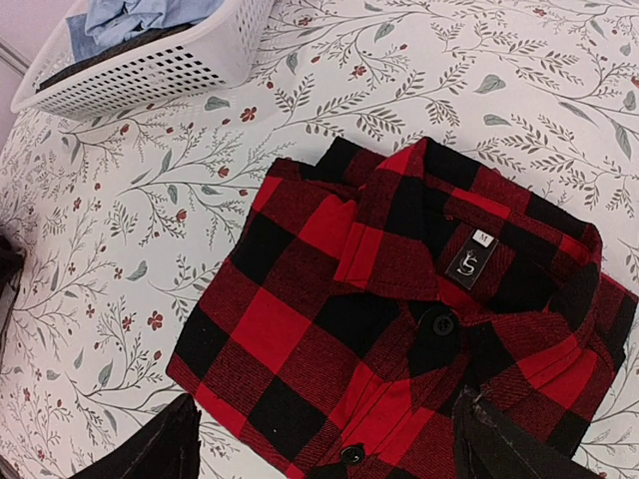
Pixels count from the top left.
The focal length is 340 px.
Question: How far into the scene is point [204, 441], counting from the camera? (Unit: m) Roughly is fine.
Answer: The camera is 0.22 meters from point [204, 441].

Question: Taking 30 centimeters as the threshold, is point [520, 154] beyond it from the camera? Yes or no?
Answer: No

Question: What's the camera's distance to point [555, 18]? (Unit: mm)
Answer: Looks like 249 millimeters.

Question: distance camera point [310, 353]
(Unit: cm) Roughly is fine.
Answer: I'd say 18 centimeters.

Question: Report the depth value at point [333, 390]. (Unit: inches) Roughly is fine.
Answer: The depth is 7 inches.

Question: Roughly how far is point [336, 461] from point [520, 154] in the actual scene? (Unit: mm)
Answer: It's about 242 millimeters.

